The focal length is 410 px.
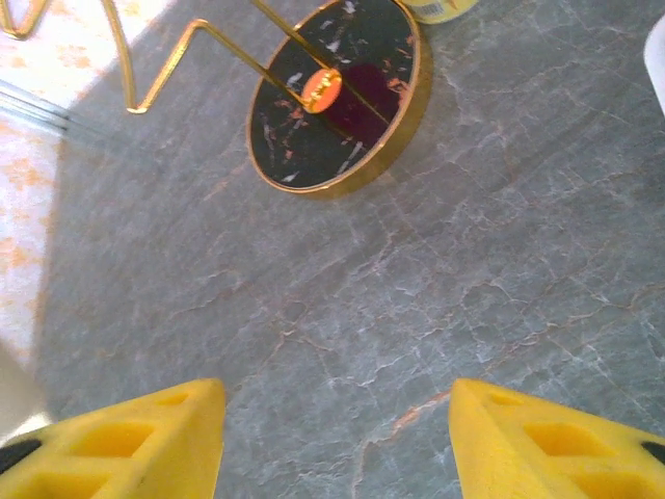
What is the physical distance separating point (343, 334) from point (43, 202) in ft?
2.172

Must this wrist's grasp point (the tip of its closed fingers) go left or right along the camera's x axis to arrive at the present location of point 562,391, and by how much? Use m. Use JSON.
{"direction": "right", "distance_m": 0.103}

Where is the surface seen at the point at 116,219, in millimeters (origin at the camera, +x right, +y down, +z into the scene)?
(-265, -32, 487)

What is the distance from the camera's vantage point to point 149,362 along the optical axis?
0.381 meters

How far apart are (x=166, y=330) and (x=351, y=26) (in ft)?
0.990

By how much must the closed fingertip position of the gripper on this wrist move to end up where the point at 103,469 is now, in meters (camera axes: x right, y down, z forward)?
(-0.034, -0.003, -0.035)

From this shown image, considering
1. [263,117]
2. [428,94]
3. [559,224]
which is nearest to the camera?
[559,224]

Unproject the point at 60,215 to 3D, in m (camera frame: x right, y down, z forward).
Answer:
(-0.412, -0.045, 0.601)

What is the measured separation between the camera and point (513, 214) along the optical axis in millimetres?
214

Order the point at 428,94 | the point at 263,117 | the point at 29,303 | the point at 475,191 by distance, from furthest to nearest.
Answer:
the point at 29,303 → the point at 263,117 → the point at 428,94 → the point at 475,191

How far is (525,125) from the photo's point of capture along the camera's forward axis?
0.723ft

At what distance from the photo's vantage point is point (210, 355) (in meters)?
0.332

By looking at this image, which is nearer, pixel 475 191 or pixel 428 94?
pixel 475 191

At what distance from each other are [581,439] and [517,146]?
0.184 m

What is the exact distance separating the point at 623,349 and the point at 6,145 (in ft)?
2.779

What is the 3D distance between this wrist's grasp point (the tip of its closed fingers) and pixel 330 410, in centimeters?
17.4

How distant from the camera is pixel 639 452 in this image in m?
0.061

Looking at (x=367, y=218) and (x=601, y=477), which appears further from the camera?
(x=367, y=218)

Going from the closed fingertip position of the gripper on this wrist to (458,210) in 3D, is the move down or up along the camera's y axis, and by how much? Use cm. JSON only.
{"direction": "up", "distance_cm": 5.6}

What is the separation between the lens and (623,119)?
19.3 centimetres

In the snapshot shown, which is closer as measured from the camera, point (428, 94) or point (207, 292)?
point (428, 94)

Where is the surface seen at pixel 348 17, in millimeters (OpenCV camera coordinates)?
(9, -166, 293)

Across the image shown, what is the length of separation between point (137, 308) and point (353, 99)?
30.4cm

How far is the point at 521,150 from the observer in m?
0.219

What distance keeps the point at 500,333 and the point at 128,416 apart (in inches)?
7.08

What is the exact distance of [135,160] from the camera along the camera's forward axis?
49.0 centimetres

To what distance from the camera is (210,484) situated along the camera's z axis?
3.37 inches
